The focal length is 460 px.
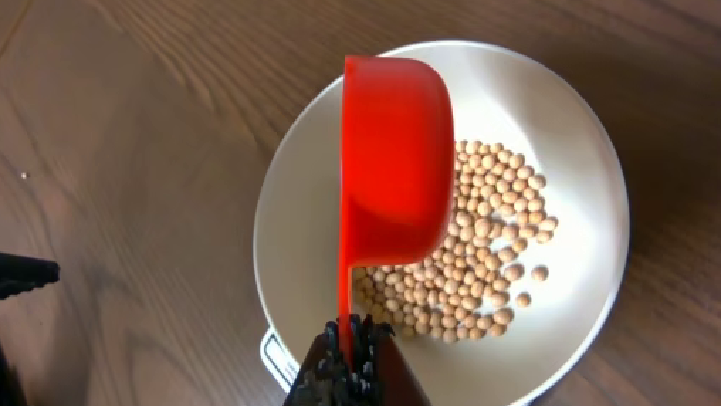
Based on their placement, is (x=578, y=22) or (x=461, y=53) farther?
(x=578, y=22)

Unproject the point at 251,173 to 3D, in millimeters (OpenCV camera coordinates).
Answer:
(-92, -25, 386)

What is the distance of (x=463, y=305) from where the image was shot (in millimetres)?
238

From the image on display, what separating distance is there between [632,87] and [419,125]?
22.5cm

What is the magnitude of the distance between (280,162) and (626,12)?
0.221 m

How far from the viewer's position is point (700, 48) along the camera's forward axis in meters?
0.254

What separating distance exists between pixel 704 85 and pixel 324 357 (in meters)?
0.265

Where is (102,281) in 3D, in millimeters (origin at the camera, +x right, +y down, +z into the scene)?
(-261, 80, 453)

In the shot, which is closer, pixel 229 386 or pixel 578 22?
pixel 578 22

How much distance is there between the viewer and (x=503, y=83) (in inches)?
8.21

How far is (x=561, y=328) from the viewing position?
0.633 ft

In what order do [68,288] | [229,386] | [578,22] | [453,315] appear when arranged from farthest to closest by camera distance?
1. [68,288]
2. [229,386]
3. [578,22]
4. [453,315]

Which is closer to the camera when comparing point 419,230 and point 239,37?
point 419,230

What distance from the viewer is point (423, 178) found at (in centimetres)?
9.6

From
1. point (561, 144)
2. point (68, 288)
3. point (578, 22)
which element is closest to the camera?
point (561, 144)

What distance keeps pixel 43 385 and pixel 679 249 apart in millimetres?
568

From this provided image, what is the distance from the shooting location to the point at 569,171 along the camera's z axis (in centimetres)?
20.6

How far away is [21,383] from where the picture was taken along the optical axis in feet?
1.581

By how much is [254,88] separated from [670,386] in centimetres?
35.9

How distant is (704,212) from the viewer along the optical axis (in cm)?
23.7

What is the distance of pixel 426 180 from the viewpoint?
0.096 metres

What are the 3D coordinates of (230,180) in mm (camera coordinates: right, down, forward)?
(-113, -19, 396)

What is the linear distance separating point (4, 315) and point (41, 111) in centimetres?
26.5
